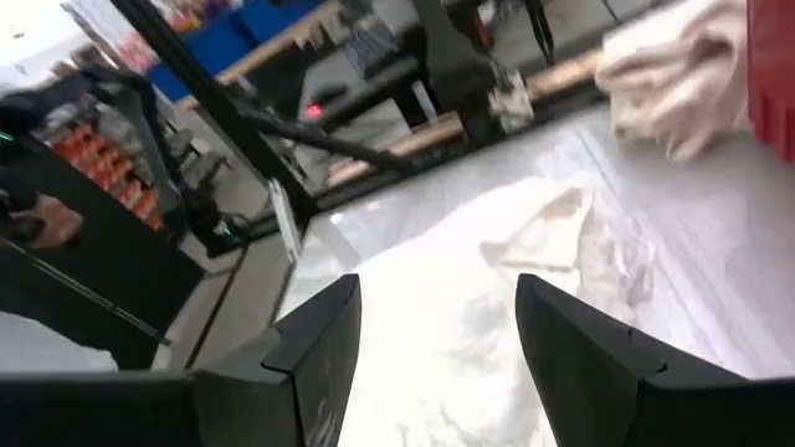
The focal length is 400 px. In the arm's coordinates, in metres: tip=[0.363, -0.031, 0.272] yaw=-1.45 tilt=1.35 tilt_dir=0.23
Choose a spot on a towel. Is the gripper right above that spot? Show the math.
Towel: at (497, 286)
Going straight down, the gripper lands: below the picture
Offset right in the picture: about -0.008 m
Offset up in the picture: about 0.175 m
Picture right, in the arm's axes = (cos(yaw), sin(yaw)) = (cos(-1.45), sin(-1.45)) = (0.121, -0.993)
Picture up, in the arm's axes = (-sin(yaw), cos(yaw)) = (0.993, 0.121)
Move = offset right * picture right + offset up * picture up = -0.008 * (0.121, -0.993) + 0.175 * (0.993, 0.121) = (0.173, 0.029) m
Target = tip + move = (0.363, -0.031) + (0.173, 0.029) = (0.536, -0.002) m
Distance to move = sqrt(0.173^2 + 0.029^2) = 0.175 m
Lined up (within 0.02 m)? 0.175 >= 0.02, so no
